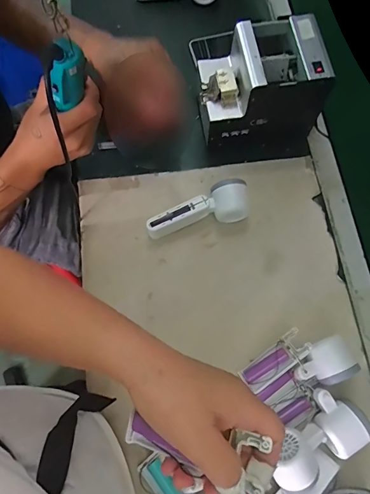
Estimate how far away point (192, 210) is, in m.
0.565
